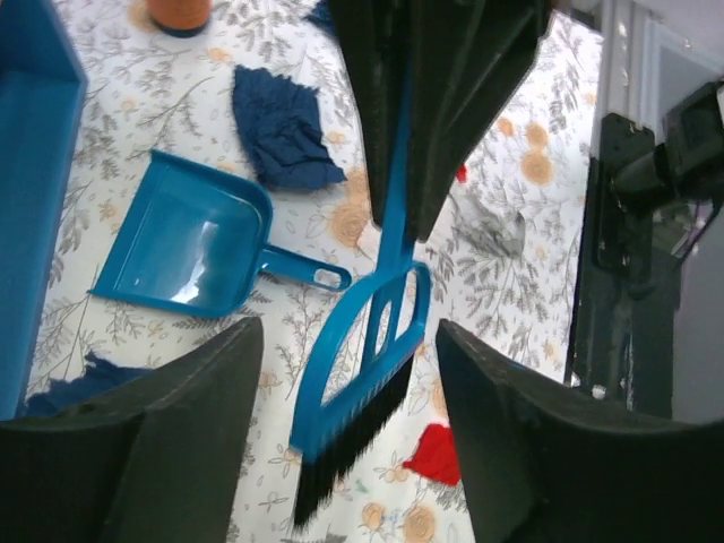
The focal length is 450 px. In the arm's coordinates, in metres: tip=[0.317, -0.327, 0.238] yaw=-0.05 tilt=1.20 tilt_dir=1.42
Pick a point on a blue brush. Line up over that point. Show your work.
Blue brush: pixel (333, 432)
Where the gripper would land: (279, 377)
Offset right in the picture: about -0.004 m
Offset up in the picture: about -0.033 m
Picture right, in the arm's axes = (cos(yaw), sin(yaw)) = (cos(-0.05), sin(-0.05)) = (0.999, -0.050)
Picture up, in the arm's axes = (-sin(yaw), cos(yaw)) = (0.050, 0.999)
Move = offset right * picture right + offset up * picture up = -0.004 * (0.999, -0.050) + (-0.033) * (0.050, 0.999) = (-0.006, -0.033) m
Goal = tip + move = (0.317, -0.327) + (-0.006, -0.033) = (0.311, -0.360) m
Distance to move = sqrt((-0.006)^2 + (-0.033)^2) = 0.034 m
Already lined up (within 0.02 m)? 0.034 >= 0.02, so no
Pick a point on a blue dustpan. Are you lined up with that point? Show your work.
Blue dustpan: pixel (189, 253)
Where the gripper would land: (279, 377)
Offset right in the picture: about -0.077 m
Offset up in the picture: about 0.093 m
Picture right, in the arm's axes = (cos(yaw), sin(yaw)) = (cos(-0.05), sin(-0.05)) = (0.999, -0.050)
Picture up, in the arm's axes = (-sin(yaw), cos(yaw)) = (0.050, 0.999)
Move = offset right * picture right + offset up * picture up = -0.077 * (0.999, -0.050) + 0.093 * (0.050, 0.999) = (-0.072, 0.097) m
Goal = tip + move = (0.317, -0.327) + (-0.072, 0.097) = (0.245, -0.230) m
Distance to move = sqrt((-0.072)^2 + 0.097^2) = 0.121 m
Lined up (within 0.02 m)? 0.121 >= 0.02, so no
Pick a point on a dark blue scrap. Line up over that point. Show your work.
Dark blue scrap: pixel (275, 110)
Where the gripper would land: (279, 377)
Offset right in the picture: about -0.019 m
Offset up in the picture: about 0.233 m
Picture right, in the arm's axes = (cos(yaw), sin(yaw)) = (cos(-0.05), sin(-0.05)) = (0.999, -0.050)
Picture up, in the arm's axes = (-sin(yaw), cos(yaw)) = (0.050, 0.999)
Move = offset right * picture right + offset up * picture up = -0.019 * (0.999, -0.050) + 0.233 * (0.050, 0.999) = (-0.007, 0.234) m
Goal = tip + move = (0.317, -0.327) + (-0.007, 0.234) = (0.310, -0.093) m
Distance to move = sqrt((-0.007)^2 + 0.234^2) = 0.234 m
Already lined up (within 0.02 m)? 0.234 >= 0.02, so no
